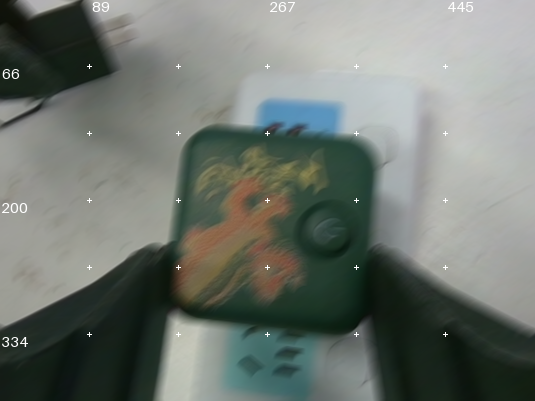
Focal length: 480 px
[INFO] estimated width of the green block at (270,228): 53 mm
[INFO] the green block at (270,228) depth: 132 mm
